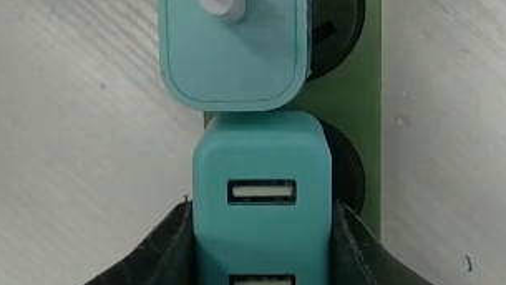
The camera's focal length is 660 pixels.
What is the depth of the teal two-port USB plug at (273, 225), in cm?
12.5
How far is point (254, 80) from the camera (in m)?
0.121
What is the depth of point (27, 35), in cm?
21.2
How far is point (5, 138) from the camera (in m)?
0.219
